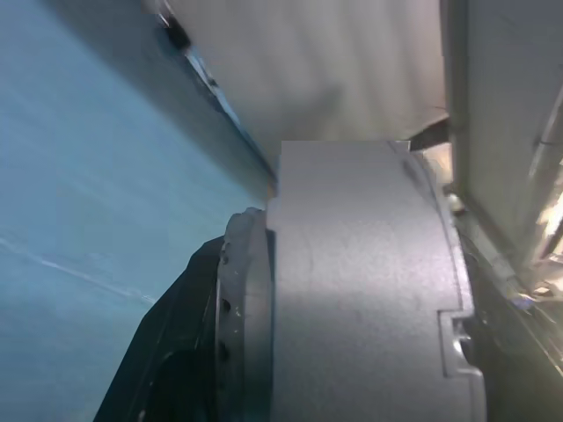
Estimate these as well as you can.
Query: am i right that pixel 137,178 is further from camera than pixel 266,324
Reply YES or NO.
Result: YES
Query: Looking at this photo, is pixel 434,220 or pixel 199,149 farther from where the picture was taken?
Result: pixel 199,149
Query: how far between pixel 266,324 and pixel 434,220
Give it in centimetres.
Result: 3.6
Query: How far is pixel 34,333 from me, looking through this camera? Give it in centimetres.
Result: 15.2
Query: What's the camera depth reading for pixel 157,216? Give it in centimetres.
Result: 29.6
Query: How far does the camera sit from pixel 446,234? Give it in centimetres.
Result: 6.3
